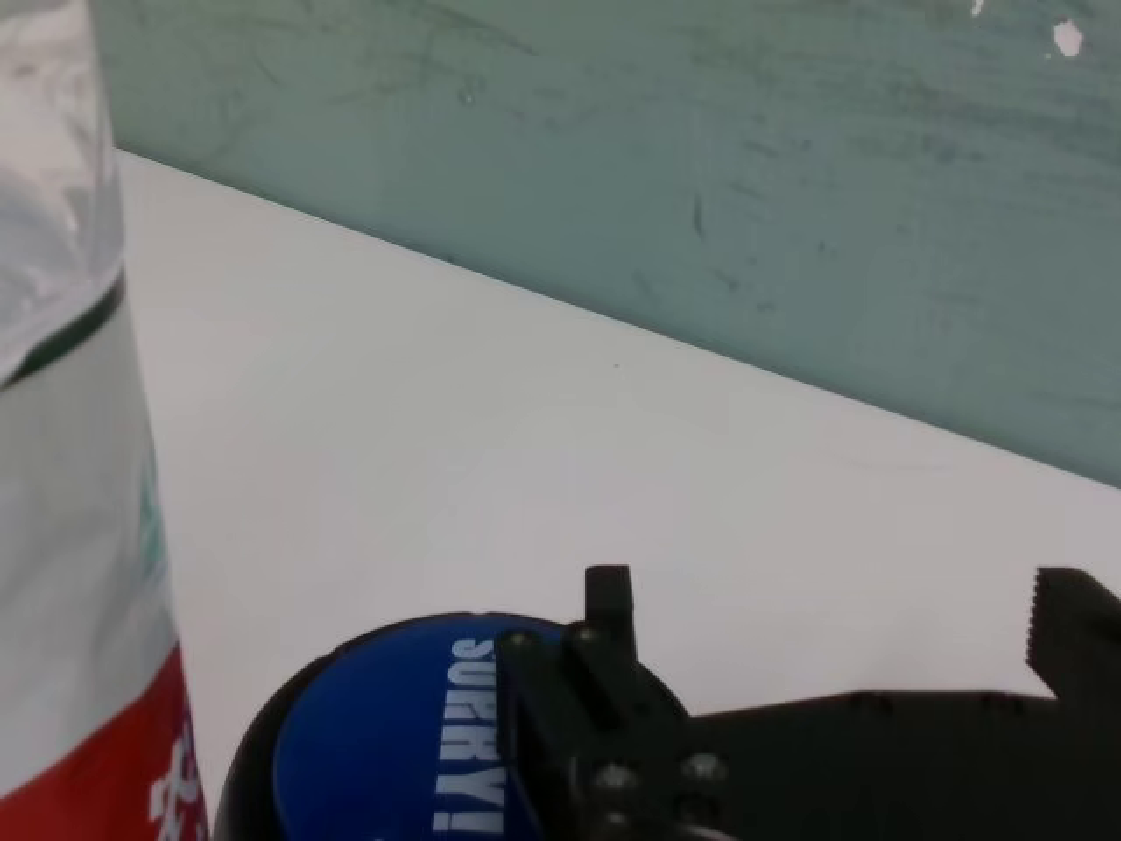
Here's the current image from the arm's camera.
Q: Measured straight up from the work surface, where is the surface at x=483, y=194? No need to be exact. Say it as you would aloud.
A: thirty-two millimetres
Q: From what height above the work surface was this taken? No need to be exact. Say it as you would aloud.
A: one hundred sixty-seven millimetres
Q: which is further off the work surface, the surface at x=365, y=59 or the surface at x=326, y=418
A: the surface at x=365, y=59
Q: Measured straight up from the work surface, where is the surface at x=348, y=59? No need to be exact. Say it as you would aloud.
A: seventy-three millimetres
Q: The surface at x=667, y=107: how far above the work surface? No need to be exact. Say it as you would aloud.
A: eighty-two millimetres
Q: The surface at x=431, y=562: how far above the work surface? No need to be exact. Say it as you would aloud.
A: zero millimetres
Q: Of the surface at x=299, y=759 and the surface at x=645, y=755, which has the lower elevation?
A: the surface at x=299, y=759
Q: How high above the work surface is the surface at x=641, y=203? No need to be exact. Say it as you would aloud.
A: forty-six millimetres
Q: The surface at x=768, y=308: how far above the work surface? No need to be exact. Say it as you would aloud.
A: twenty-one millimetres
